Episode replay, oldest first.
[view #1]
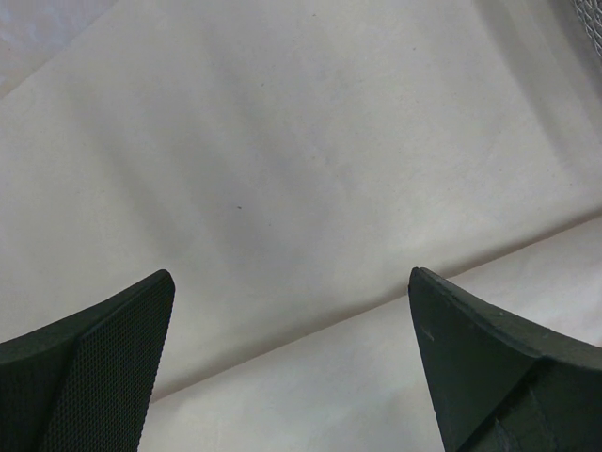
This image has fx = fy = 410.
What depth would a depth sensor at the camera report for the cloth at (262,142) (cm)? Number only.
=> 24
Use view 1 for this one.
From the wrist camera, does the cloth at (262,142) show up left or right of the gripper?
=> left
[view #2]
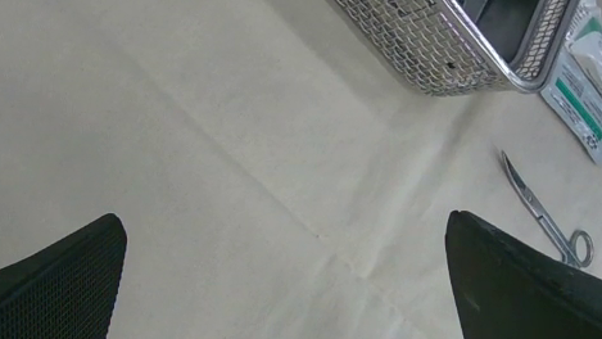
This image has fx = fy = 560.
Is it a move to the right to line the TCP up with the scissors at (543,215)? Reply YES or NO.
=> YES
